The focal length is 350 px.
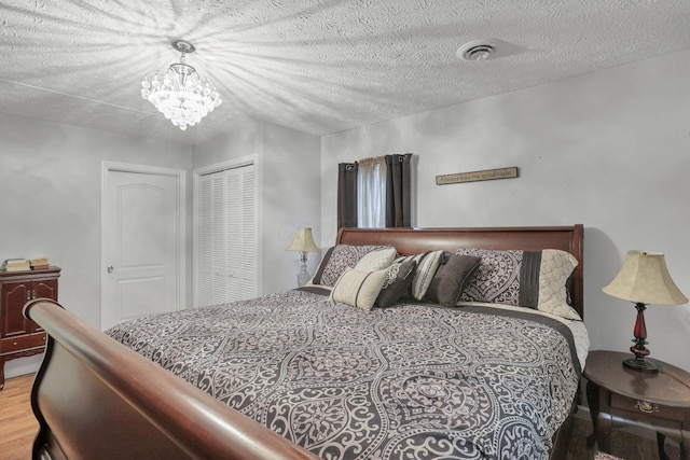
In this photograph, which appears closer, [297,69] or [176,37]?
[176,37]

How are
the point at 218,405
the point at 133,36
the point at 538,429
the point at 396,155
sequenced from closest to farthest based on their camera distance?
the point at 218,405 < the point at 538,429 < the point at 133,36 < the point at 396,155

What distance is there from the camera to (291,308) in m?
2.16

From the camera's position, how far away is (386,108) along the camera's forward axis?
3.13 meters

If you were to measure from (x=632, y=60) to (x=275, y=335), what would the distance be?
274cm

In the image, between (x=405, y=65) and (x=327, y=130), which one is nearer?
(x=405, y=65)

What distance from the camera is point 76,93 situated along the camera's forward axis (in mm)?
2777

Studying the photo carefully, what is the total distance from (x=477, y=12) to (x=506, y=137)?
4.08 ft

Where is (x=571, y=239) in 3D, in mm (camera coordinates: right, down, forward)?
(1518, 65, 2350)

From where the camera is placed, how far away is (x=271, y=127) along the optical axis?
3553 mm

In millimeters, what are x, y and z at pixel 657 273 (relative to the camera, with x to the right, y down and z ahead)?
(1590, 220, 1789)

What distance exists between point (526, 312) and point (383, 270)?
88 centimetres

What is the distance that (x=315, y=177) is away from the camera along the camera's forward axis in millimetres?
3986

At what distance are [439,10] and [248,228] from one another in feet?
8.80

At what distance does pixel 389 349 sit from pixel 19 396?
10.5 feet

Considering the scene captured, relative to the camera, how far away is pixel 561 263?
86.7 inches

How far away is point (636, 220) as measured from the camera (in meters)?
2.24

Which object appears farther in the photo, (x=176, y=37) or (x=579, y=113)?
(x=579, y=113)

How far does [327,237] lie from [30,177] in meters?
2.89

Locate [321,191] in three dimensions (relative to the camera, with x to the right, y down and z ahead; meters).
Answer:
(-0.27, -0.44, 4.02)

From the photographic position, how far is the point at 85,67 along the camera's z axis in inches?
91.7

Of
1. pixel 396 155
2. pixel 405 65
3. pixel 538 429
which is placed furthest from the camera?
pixel 396 155

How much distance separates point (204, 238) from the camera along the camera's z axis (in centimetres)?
434
